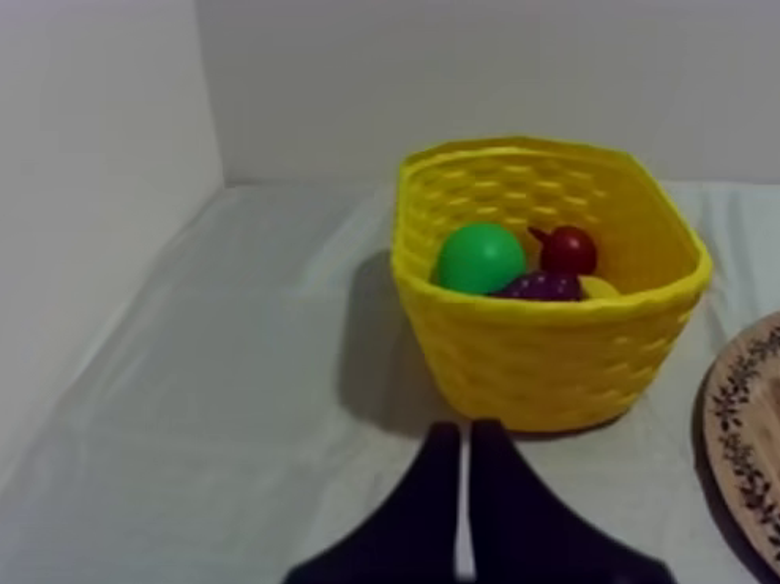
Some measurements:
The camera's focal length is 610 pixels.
Would the yellow basket at column 543, row 365 be narrow enough to fit between fingers spread 11 cm apart? Reply YES or NO.
NO.
In this photo, with respect to the yellow basket at column 543, row 365, does the cloth at column 223, row 447 appear left or right?
left
